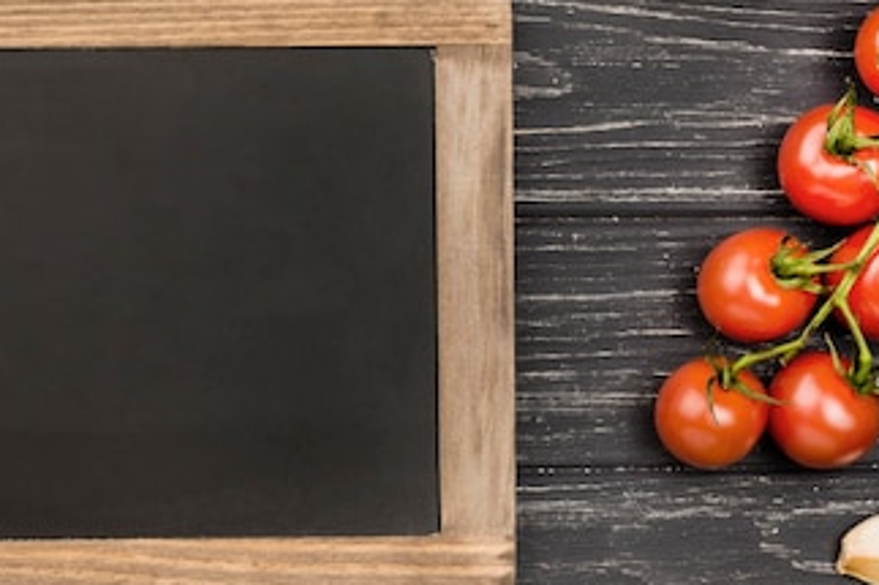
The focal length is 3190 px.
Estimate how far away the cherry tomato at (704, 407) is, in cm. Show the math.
Endpoints: (652, 410), (769, 410)
Physical size ≈ 3.3 cm
Size in the image = 769 − 652 = 117 px
Distance = focal length × physical size / size in the image = 3190 × 3.3 / 117 = 90.0 cm
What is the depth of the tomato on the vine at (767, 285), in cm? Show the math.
Endpoints: (695, 285), (821, 285)
Physical size ≈ 3.5 cm
Size in the image = 821 − 695 = 126 px
Distance = focal length × physical size / size in the image = 3190 × 3.5 / 126 = 88.6 cm
